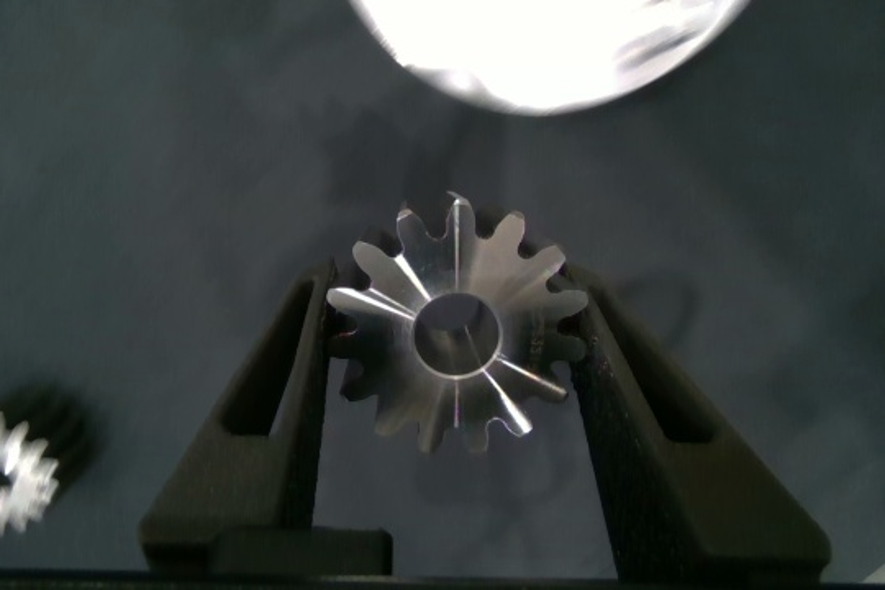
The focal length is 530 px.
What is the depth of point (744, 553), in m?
0.062
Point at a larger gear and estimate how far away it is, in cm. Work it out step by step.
Location: (454, 343)
Edge pixels: (343, 355), (584, 293)
Apparent size = sqrt((584 - 343)^2 + (355 - 293)^2) = 249 px
True size ≈ 4.7 cm
Distance = focal length * true size / apparent size = 530 * 4.7 / 249 = 10.0 cm
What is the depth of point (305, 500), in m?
0.081
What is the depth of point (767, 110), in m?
0.182
